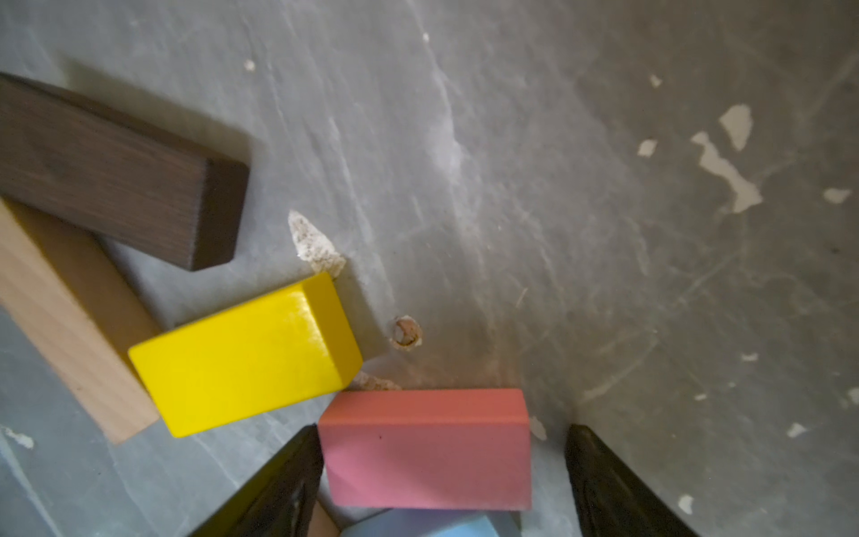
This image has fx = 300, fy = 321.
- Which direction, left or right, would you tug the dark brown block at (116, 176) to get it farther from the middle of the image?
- left
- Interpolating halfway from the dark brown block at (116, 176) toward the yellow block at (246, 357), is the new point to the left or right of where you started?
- right
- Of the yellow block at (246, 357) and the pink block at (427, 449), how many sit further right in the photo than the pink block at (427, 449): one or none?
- none
